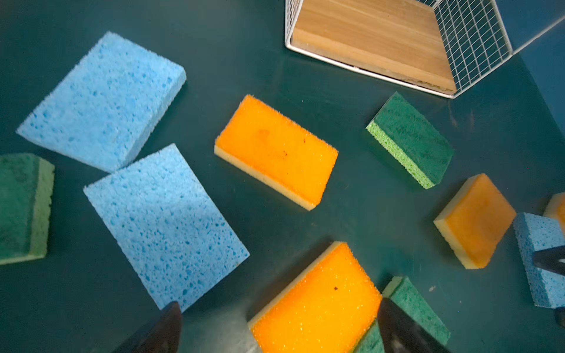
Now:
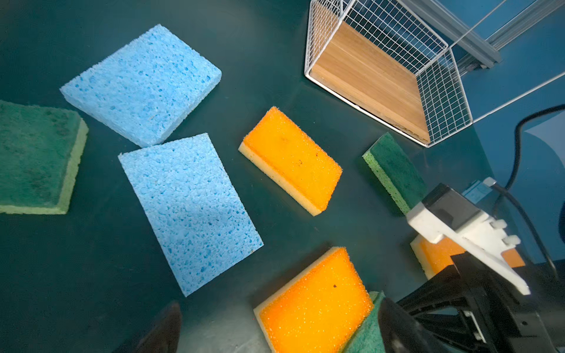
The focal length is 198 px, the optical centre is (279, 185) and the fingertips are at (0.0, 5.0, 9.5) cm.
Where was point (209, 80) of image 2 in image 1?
[170, 82]
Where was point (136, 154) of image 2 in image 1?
[101, 183]
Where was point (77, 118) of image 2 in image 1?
[33, 160]
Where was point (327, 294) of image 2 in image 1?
[327, 298]
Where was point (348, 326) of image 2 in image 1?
[354, 330]
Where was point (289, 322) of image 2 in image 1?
[283, 335]
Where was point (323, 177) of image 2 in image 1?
[315, 166]
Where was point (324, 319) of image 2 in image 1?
[325, 327]
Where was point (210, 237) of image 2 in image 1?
[189, 257]
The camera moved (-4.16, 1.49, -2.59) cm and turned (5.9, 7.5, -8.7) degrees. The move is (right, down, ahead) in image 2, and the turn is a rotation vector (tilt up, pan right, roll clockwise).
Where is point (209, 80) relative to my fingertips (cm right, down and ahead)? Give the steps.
Match in image 1: (170, 82)
Lens distortion: small
With the camera's turn undone = (170, 82) rotated by (-5.9, -7.5, 8.7) degrees = (157, 83)
Shift in x = 157 - 209 = -52 px
Pixels from centre = 157 - 279 = -122 px
Depth = (focal length × move right - pixels from centre × move ahead) / shift = (198 × (-4.16) - (-122) × (-2.59)) / (-52) = (-823.68 - 315.98) / (-52) = -1139.66 / (-52) = 21.9 cm
Right of the camera ≈ -7.8 cm
Down from the camera ≈ -11.0 cm
Offset = (right, down, depth) - fingertips = (-7.8, -11.0, 21.9) - (0.0, 5.0, 9.5) = (-7.8, -16.0, 12.4) cm
Between the fingers? no
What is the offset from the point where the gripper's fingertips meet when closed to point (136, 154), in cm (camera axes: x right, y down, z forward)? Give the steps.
Match in image 1: (101, 183)
Lens distortion: small
With the camera's turn undone = (101, 183) rotated by (-5.9, -7.5, 8.7) degrees = (50, 172)
Shift in x = 50 - 136 = -86 px
Pixels from centre = 50 - 279 = -229 px
Depth = (focal length × move right - pixels from centre × move ahead) / shift = (198 × (-4.16) - (-229) × (-2.59)) / (-86) = (-823.68 - 593.11) / (-86) = -1416.79 / (-86) = 16.5 cm
Right of the camera = (x - centre x) × depth / focal length = (136 - 279) × 16.5 / 198 = -11.9 cm
Down from the camera = (y - centre y) × depth / focal length = (154 - 185) × 16.5 / 198 = -2.6 cm
Offset = (right, down, depth) - fingertips = (-11.9, -2.6, 16.5) - (0.0, 5.0, 9.5) = (-11.9, -7.6, 7.0) cm
Between the fingers? no
